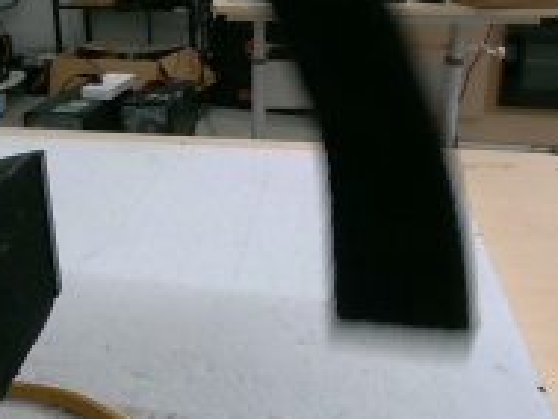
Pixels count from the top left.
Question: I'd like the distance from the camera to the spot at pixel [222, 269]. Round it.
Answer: 1 ft

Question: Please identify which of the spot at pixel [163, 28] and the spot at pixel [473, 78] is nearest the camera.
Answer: the spot at pixel [473, 78]

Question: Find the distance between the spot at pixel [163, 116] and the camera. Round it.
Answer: 6 ft

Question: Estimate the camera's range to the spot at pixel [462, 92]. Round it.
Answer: 9 ft

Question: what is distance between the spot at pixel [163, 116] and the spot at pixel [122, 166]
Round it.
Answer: 5 ft

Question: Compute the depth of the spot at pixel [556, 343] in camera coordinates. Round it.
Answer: 1 ft

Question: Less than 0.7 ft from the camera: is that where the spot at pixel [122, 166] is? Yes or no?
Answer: no

